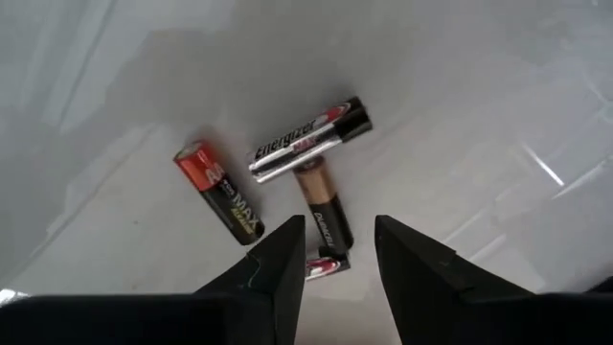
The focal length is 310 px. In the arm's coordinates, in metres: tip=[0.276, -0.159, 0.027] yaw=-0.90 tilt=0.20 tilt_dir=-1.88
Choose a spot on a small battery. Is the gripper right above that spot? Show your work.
Small battery: at (196, 161)
Going straight down, the gripper lands at: (328, 190)
Gap right in the image: about -0.050 m
Gap up in the image: about 0.017 m
Image right, in the arm's axes = (cos(yaw), sin(yaw)) = (cos(-0.90), sin(-0.90)) = (0.622, -0.783)
Image up, in the arm's axes = (-sin(yaw), cos(yaw)) = (0.783, 0.622)
Move = gap right * image right + gap up * image up = -0.050 * (0.622, -0.783) + 0.017 * (0.783, 0.622) = (-0.018, 0.050) m
Target = tip + move = (0.276, -0.159) + (-0.018, 0.050) = (0.258, -0.109) m
Length of the move = sqrt((-0.018)^2 + 0.050^2) = 0.053 m
Lined up (within 0.02 m)? 0.053 >= 0.02, so no
